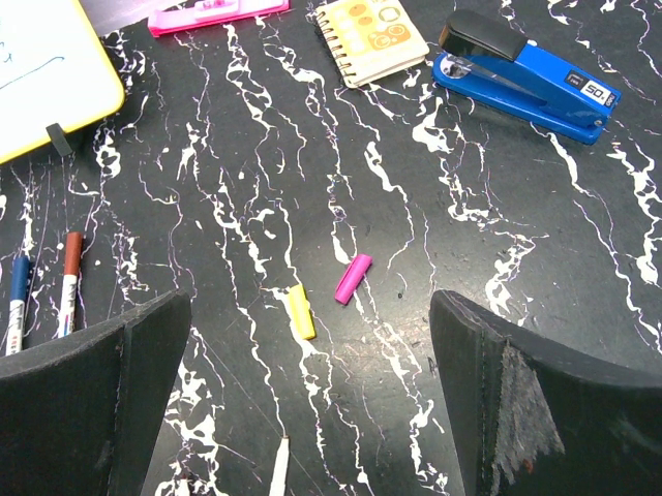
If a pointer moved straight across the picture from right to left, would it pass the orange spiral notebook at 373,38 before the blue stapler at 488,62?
no
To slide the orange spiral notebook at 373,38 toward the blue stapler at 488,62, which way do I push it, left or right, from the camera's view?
right
